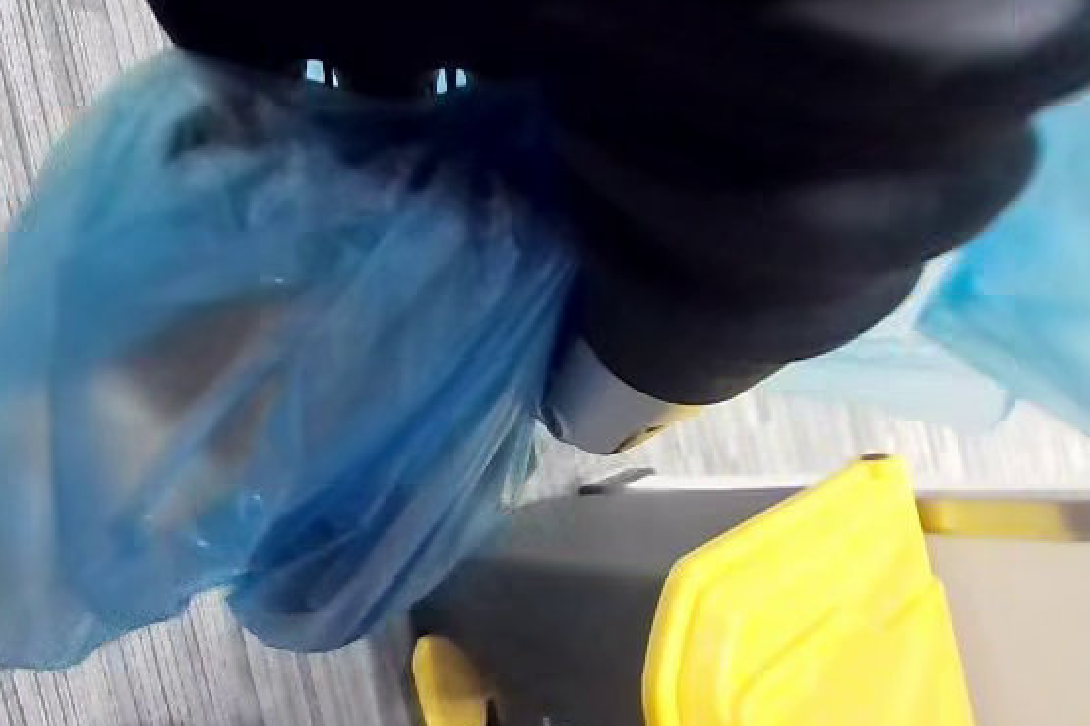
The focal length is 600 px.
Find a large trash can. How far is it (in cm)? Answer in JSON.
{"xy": [705, 642], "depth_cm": 33.3}
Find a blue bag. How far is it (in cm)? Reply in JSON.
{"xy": [242, 364], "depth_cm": 8.0}
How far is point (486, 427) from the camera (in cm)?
8.5
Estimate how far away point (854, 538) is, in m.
0.418
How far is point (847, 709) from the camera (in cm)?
38.5
